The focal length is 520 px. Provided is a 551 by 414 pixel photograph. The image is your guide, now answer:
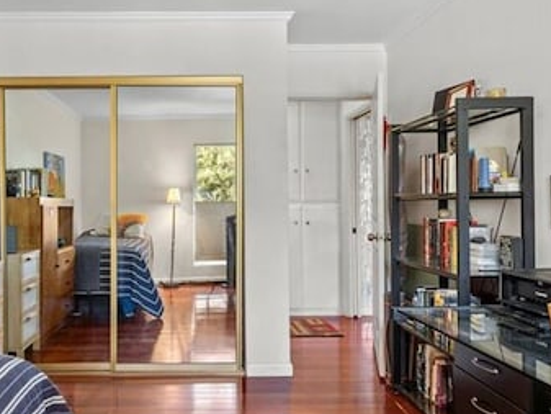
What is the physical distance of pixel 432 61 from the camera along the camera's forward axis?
3.78 meters

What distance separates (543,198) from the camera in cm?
266

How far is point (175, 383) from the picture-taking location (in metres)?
3.55

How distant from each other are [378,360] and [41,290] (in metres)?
2.52

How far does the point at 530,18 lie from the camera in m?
2.76

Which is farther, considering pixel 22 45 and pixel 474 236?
pixel 22 45

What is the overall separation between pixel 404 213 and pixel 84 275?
2449 millimetres

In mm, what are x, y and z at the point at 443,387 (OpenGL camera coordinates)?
(950, -1033, -3135)

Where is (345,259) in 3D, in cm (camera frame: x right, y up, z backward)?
(72, -55, -566)

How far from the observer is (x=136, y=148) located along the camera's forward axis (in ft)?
12.6

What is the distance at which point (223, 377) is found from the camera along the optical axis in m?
3.72

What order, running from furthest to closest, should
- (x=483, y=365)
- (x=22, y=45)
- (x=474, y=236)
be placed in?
(x=22, y=45), (x=474, y=236), (x=483, y=365)

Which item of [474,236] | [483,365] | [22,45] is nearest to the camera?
[483,365]

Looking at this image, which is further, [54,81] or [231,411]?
[54,81]

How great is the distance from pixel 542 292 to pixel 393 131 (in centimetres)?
161

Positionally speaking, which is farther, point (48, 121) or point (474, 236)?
point (48, 121)

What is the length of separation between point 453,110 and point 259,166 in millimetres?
1450

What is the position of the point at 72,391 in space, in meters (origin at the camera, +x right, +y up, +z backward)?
(-1.34, -1.22, -3.32)

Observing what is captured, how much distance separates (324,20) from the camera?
3.90 metres

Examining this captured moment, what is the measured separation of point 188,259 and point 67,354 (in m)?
1.15

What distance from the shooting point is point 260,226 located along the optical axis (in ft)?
12.4

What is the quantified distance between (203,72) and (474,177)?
6.47ft

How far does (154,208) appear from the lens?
3.96 meters
